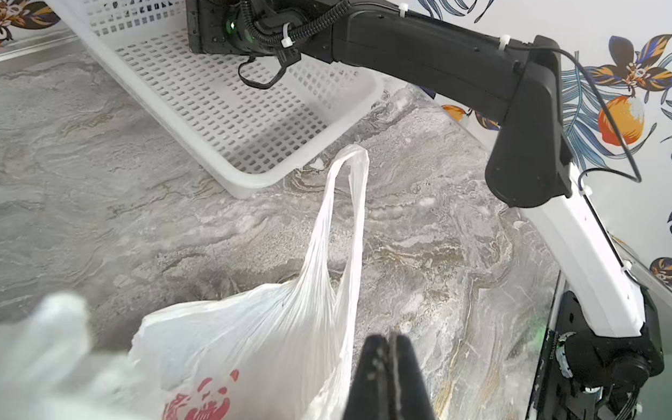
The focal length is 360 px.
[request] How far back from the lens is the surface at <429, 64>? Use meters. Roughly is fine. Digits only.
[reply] 0.32
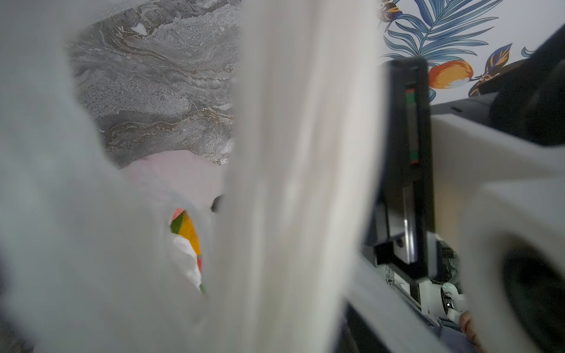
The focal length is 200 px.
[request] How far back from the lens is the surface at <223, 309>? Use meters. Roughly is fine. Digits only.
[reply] 0.07
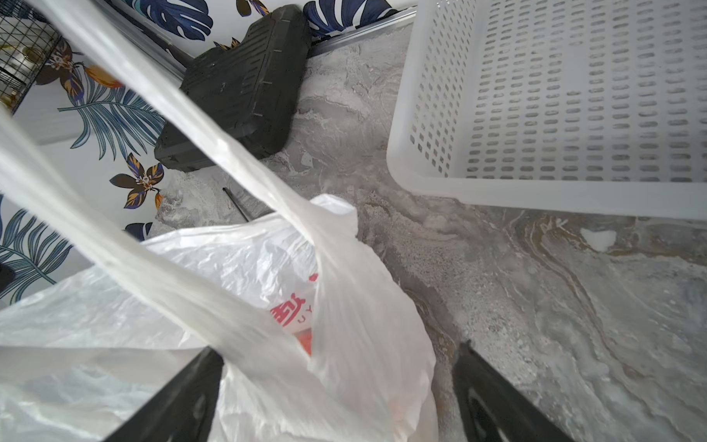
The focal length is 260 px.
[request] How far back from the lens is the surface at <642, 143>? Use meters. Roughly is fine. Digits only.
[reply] 0.24
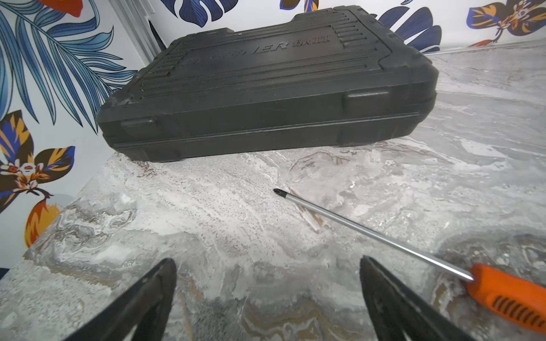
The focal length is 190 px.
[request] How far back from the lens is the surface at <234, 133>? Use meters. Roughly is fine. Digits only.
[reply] 0.21
